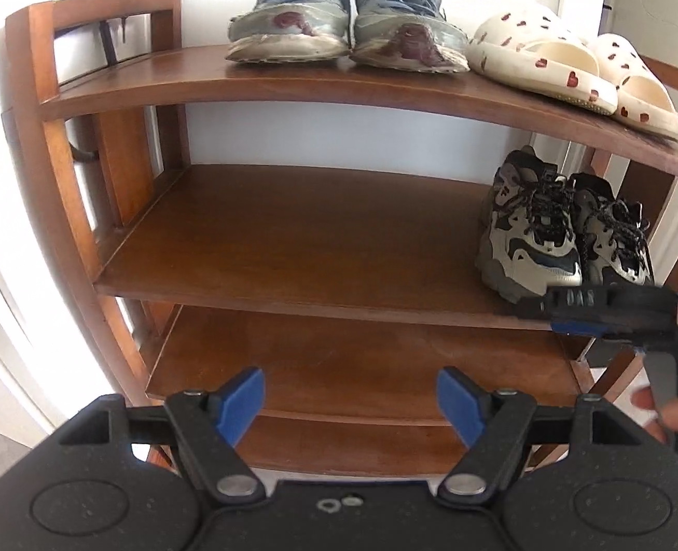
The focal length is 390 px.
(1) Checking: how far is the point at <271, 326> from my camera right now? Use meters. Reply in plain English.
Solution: About 0.552m.
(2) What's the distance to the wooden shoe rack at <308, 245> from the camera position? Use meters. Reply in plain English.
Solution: The depth is 0.405m.
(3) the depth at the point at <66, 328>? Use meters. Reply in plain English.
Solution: About 0.362m from the camera.
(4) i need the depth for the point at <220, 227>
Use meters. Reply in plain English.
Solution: Looks like 0.421m.
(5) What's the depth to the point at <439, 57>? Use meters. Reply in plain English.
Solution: Depth: 0.228m.
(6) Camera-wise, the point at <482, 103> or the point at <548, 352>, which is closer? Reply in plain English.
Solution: The point at <482, 103>, it seems.
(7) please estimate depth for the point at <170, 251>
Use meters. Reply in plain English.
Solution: Estimated at 0.382m.
